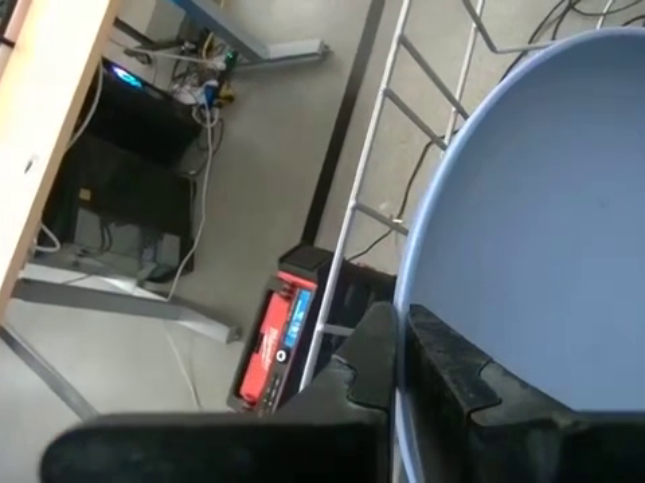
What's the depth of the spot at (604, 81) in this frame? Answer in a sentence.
The camera sees the spot at (604, 81) at a depth of 5.2 in.
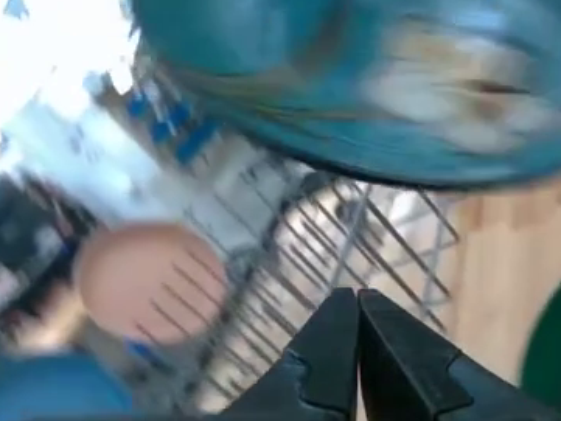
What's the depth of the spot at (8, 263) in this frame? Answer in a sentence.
The camera sees the spot at (8, 263) at a depth of 114.0 in.
